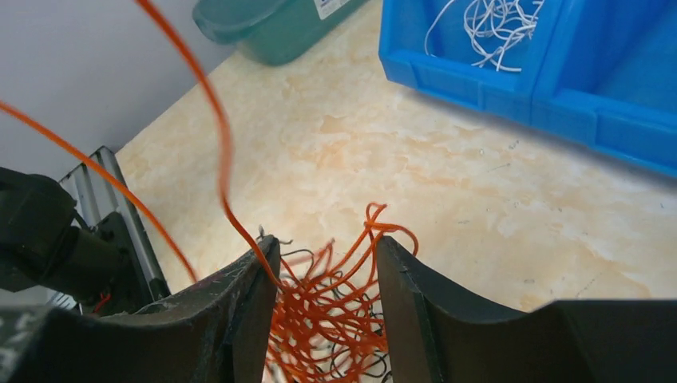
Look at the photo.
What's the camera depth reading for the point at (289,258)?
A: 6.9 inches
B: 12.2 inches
B
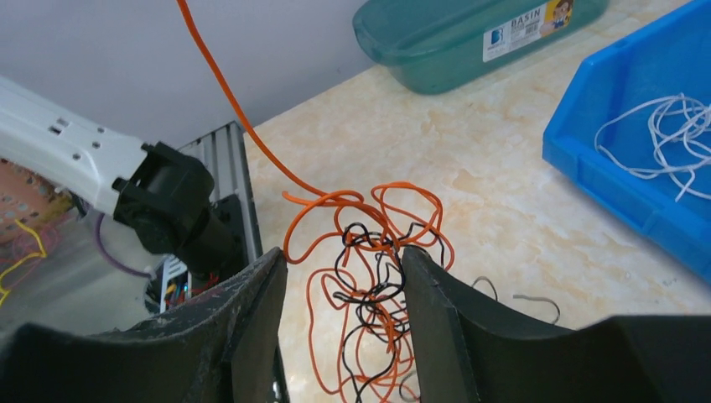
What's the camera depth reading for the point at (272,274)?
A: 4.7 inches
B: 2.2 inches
A
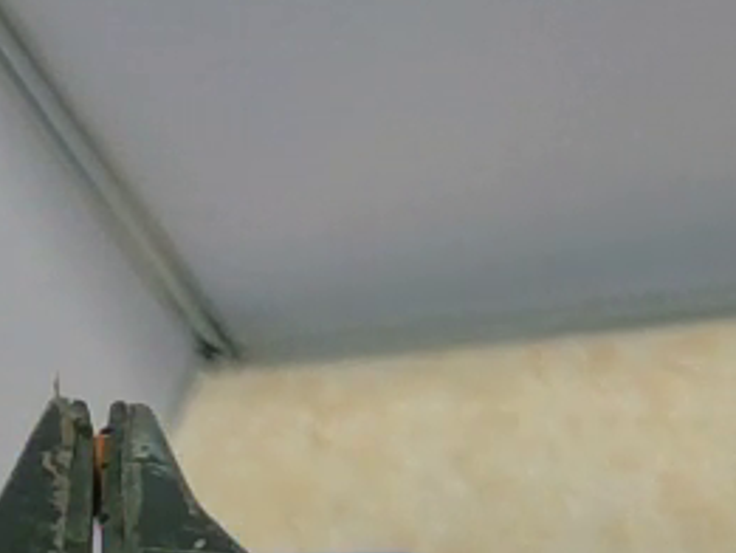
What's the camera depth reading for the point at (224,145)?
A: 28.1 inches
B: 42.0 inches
B
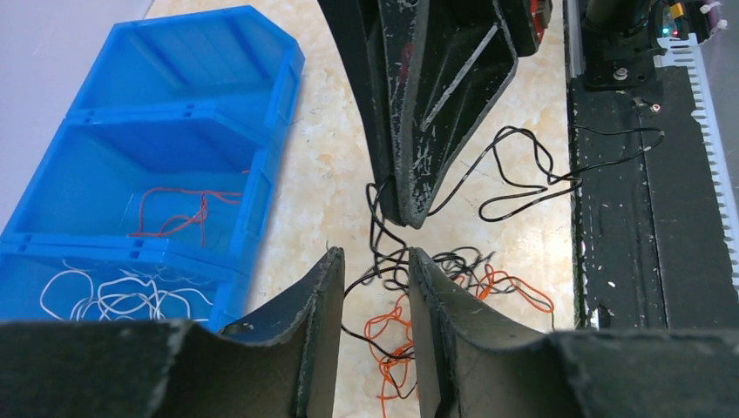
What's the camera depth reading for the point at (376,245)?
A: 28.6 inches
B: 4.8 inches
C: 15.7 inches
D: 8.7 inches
C
